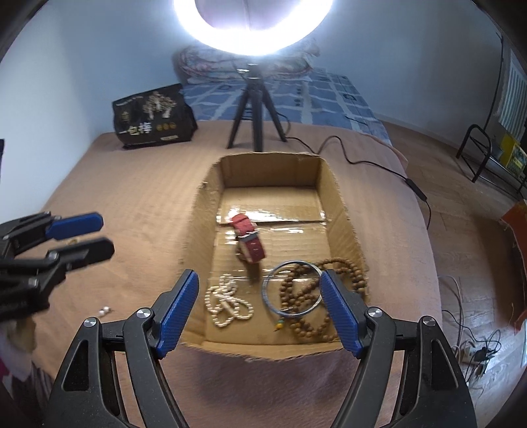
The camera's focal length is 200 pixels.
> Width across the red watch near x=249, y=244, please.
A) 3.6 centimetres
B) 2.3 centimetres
B)
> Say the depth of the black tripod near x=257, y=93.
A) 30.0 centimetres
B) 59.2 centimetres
A)
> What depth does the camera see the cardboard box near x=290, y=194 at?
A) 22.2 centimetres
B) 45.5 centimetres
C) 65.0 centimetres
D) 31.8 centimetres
D)
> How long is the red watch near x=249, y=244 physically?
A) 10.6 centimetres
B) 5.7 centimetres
B)
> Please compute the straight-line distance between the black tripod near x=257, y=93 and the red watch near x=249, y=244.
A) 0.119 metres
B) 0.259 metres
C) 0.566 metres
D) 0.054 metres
B)
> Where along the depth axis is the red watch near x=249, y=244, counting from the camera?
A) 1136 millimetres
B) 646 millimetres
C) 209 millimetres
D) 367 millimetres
C)
